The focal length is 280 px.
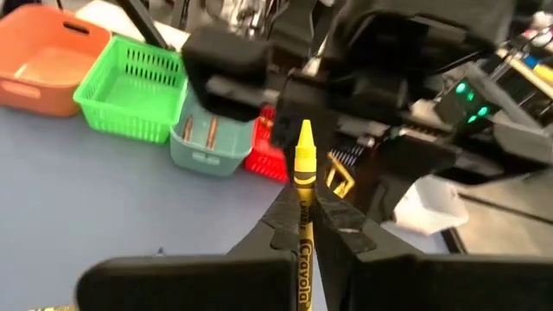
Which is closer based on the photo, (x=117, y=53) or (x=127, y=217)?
(x=127, y=217)

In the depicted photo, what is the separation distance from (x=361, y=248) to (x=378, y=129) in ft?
0.347

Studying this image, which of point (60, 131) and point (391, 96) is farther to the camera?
point (60, 131)

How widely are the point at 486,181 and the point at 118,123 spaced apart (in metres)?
0.362

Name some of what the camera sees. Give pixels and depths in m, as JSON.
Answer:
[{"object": "yellow crayon", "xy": [304, 177], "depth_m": 0.101}]

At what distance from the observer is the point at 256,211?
14.58 inches

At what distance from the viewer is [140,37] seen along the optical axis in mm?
496

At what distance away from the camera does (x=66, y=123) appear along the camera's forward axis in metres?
0.343

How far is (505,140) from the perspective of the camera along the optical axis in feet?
0.429

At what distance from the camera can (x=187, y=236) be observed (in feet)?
1.021

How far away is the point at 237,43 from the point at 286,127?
47mm

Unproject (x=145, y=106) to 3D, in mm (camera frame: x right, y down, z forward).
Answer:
(-189, -70, 408)

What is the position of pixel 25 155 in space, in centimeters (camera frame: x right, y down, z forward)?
(-26.9, 0.1, 29.9)

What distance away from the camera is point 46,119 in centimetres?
33.5

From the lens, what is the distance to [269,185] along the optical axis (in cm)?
40.9

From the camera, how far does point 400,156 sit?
0.138 metres

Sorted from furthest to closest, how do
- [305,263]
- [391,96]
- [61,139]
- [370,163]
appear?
[61,139] > [370,163] > [391,96] > [305,263]

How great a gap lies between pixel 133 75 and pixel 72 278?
300 millimetres
